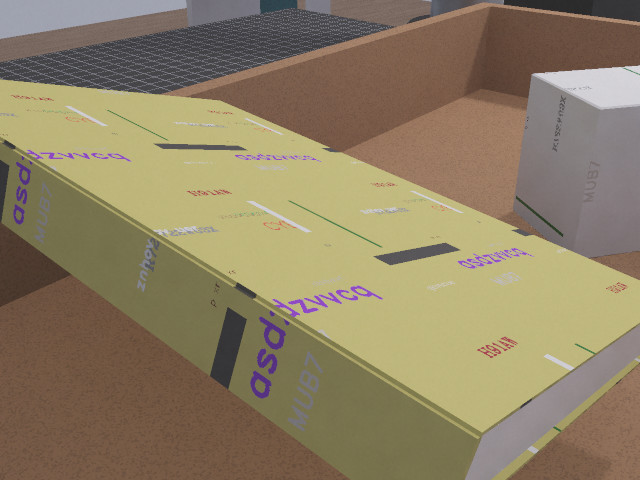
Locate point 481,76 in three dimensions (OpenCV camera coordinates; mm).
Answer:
(144, -146, 644)

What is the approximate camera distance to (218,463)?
0.816 feet

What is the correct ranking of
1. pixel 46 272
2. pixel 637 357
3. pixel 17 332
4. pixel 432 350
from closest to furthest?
pixel 432 350 < pixel 637 357 < pixel 17 332 < pixel 46 272

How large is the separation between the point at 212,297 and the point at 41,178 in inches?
2.77

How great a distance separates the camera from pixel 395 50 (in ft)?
1.72

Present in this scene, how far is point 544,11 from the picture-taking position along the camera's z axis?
0.60 metres

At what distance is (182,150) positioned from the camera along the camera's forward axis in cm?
25.4

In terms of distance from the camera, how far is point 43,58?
0.76 meters

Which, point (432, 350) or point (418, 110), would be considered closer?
point (432, 350)

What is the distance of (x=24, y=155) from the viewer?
0.667ft

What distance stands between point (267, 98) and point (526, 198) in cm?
16.3

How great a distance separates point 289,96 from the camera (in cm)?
44.9

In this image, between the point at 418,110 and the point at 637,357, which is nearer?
the point at 637,357

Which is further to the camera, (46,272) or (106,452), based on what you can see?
(46,272)

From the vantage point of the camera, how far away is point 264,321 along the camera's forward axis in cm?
15.2

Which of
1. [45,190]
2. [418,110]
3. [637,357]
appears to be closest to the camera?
[45,190]

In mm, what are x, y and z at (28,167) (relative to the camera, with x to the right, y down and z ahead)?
(-81, -20, 201)

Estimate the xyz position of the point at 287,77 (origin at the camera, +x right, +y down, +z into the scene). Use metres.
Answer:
(-0.020, -0.100, 0.442)

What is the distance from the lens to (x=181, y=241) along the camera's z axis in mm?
171

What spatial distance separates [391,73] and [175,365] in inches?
12.28

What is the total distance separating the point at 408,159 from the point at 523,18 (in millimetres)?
198

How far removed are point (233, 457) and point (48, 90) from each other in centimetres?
16.0

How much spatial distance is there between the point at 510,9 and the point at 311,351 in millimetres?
535
